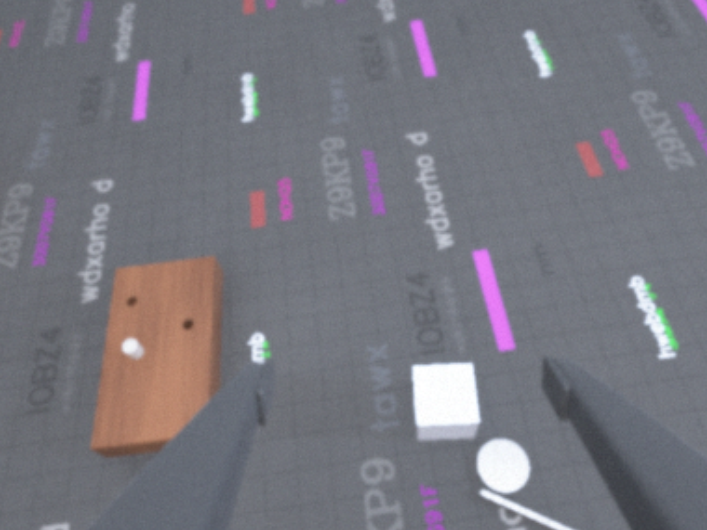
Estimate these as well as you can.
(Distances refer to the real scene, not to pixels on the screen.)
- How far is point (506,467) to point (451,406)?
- about 3.3 cm
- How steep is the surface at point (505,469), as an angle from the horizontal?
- about 0 deg
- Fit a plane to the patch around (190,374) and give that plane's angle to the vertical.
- about 90 deg
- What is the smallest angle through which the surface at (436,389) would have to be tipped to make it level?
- about 0 deg
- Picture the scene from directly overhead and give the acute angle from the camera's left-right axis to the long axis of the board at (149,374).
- about 85 deg
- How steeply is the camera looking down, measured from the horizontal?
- about 59 deg
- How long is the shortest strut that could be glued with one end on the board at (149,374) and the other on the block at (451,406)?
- about 7.9 cm
